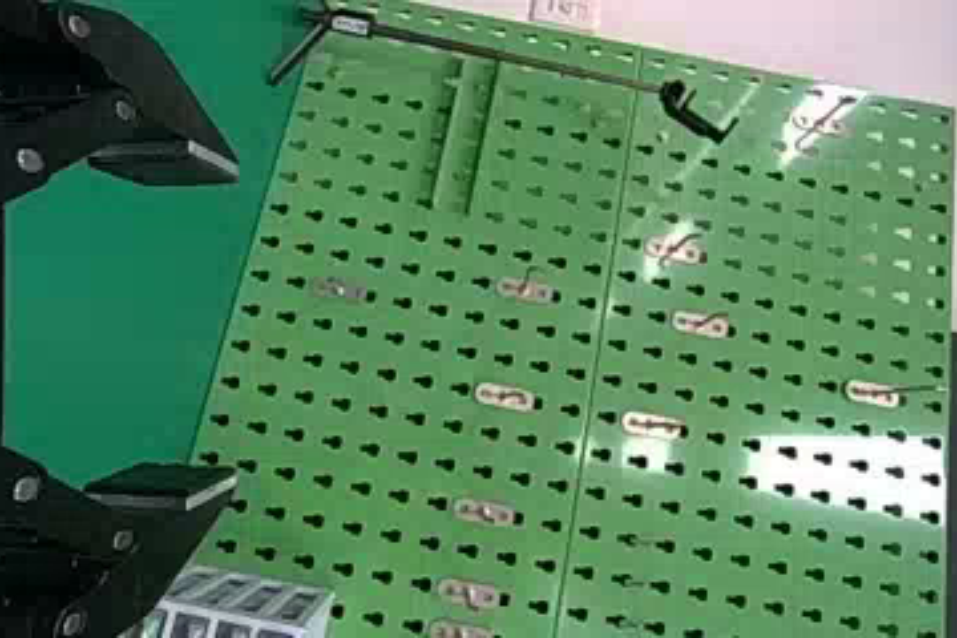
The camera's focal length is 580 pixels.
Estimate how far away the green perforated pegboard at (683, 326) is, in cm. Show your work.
True size ≈ 100.1 cm
Opposite edges: (232, 317), (947, 332)
Apparent size = √((947 − 232)² + (332 − 317)²) = 715 px
Depth = focal length × true size ÷ apparent size = 580 × 100.1 ÷ 715 = 81.2 cm
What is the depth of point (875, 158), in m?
0.867
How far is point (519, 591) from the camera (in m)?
0.720
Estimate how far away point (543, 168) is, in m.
0.839
